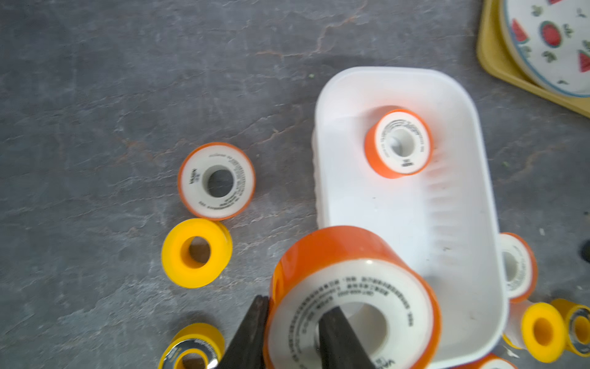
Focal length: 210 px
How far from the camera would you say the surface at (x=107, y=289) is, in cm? Approx. 19.6 cm.
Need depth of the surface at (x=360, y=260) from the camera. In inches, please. Approx. 2.9 in.
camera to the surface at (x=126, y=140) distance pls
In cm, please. Approx. 21.5 cm.
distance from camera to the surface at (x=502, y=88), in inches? Approx. 11.6 in.
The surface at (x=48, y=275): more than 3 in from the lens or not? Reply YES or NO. YES.
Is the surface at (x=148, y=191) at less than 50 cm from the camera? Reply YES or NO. YES.
